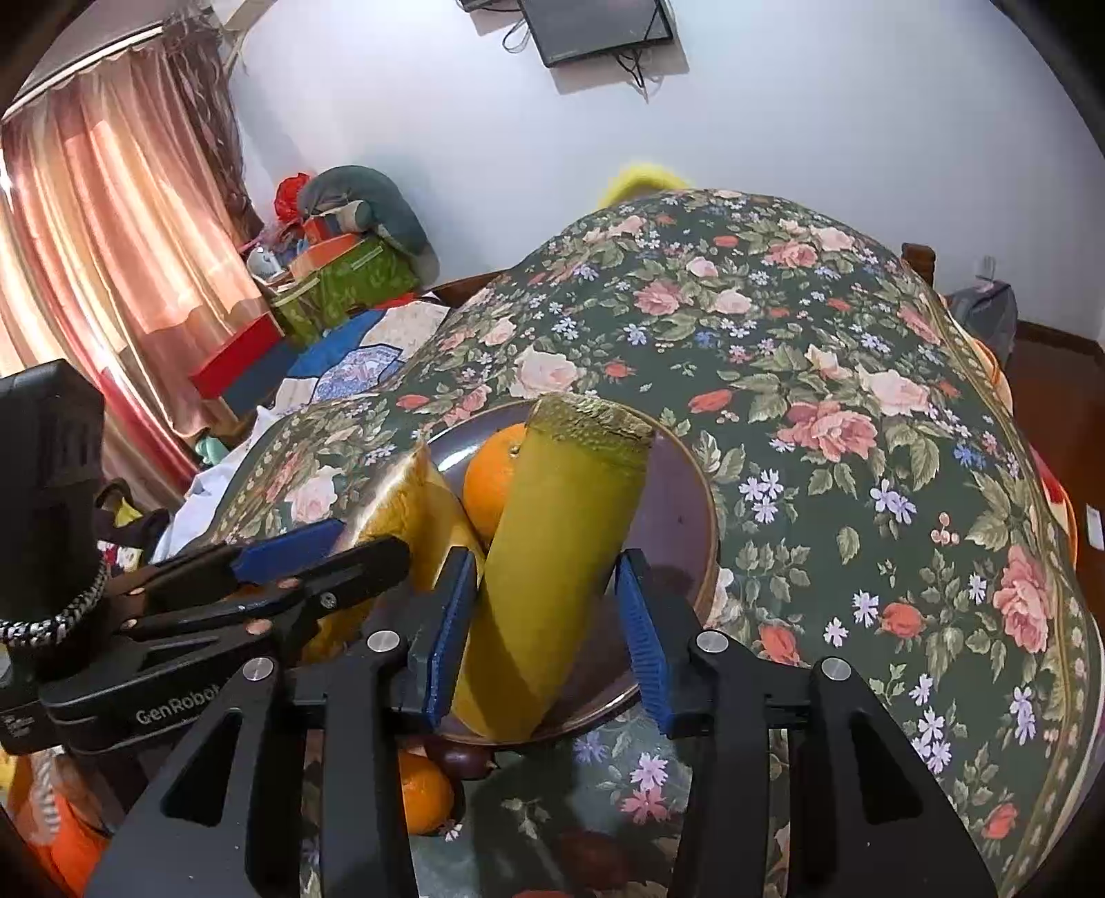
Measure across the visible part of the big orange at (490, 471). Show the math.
Physical size ~ 4.7 cm
Edges: (474, 527), (502, 430)
Size in the image = sqrt((502 - 474)**2 + (527 - 430)**2) = 101 px
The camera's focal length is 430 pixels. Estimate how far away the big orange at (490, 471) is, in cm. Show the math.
Depth = focal length * physical size / size in the image = 430 * 4.7 / 101 = 20.0 cm
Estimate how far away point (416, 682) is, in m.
0.068
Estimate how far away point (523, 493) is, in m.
0.109
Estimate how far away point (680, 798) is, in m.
0.105
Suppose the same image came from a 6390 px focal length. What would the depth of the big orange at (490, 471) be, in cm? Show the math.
Depth = focal length * physical size / size in the image = 6390 * 4.7 / 101 = 297.4 cm
